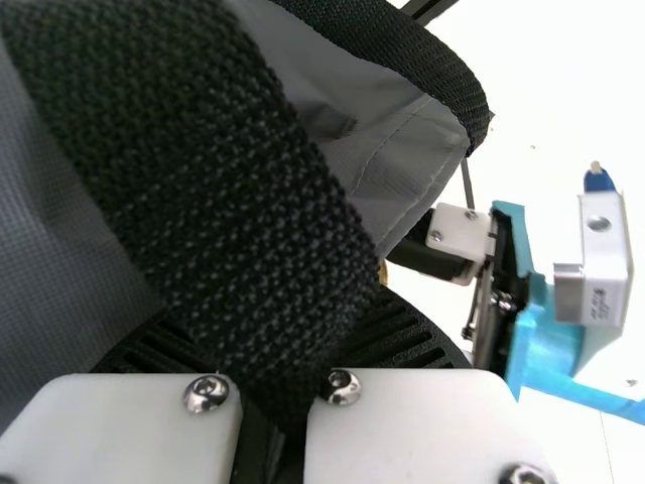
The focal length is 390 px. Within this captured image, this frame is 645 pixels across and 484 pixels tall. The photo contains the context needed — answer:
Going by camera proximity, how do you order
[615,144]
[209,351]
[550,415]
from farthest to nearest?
[615,144]
[550,415]
[209,351]

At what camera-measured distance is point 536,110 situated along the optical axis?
59.3cm

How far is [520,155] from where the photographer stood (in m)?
0.65

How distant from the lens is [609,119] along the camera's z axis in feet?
2.08

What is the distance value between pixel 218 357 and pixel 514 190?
0.64 metres

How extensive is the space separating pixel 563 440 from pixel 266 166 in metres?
0.67

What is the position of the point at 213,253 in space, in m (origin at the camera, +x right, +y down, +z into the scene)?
(-0.019, 0.003, 0.069)

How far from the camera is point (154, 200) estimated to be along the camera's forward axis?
0.07 m

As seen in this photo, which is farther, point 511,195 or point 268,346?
point 511,195

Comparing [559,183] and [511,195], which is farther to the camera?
[559,183]

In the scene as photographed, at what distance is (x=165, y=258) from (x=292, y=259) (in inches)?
0.88

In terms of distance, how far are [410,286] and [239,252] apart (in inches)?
15.05

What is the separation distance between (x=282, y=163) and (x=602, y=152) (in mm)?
771

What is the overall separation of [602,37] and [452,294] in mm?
349

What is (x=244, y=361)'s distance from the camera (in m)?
0.07

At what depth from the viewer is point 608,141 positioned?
65.4cm

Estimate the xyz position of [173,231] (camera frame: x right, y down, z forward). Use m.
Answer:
(-0.026, -0.001, 0.069)

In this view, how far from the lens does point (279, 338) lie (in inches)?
2.72

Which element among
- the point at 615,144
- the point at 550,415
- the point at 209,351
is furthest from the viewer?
the point at 615,144

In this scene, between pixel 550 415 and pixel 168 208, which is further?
pixel 550 415

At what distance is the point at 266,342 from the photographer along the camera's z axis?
0.07 metres

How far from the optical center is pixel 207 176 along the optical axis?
69 mm

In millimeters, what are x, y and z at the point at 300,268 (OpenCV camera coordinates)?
(-4, 6, 70)
